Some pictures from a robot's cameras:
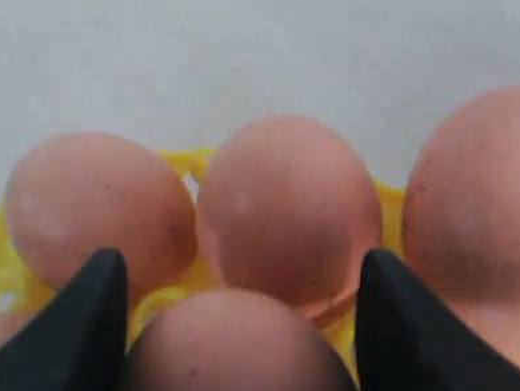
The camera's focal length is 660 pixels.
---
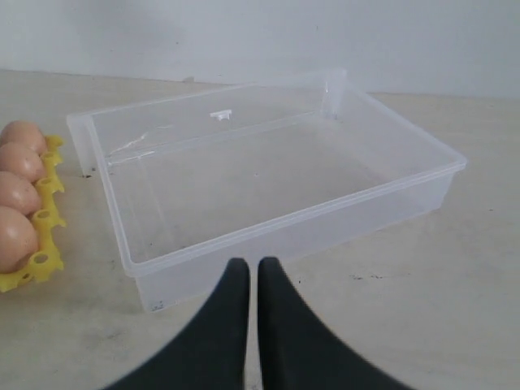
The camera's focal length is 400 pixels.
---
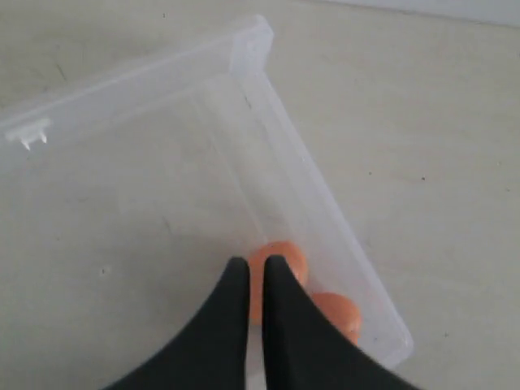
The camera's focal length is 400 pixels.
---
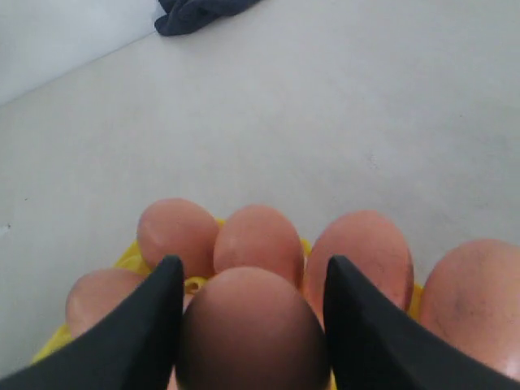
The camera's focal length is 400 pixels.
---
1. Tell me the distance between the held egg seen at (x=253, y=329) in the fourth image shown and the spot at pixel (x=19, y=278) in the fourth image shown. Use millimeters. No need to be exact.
300 millimetres.
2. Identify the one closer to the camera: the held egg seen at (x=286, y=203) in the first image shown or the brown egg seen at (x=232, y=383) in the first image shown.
The brown egg.
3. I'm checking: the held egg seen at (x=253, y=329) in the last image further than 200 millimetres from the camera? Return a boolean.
False
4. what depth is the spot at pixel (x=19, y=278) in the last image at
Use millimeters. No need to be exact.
327 millimetres.
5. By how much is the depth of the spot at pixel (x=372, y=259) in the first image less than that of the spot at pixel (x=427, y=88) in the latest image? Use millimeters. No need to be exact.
221 millimetres.
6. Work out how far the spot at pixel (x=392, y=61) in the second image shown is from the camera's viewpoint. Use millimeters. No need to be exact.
610 millimetres.
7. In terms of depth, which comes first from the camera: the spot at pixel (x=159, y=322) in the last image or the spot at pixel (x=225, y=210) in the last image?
The spot at pixel (x=159, y=322) in the last image.
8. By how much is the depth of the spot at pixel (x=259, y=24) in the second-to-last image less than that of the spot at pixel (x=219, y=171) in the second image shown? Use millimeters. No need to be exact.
115 millimetres.
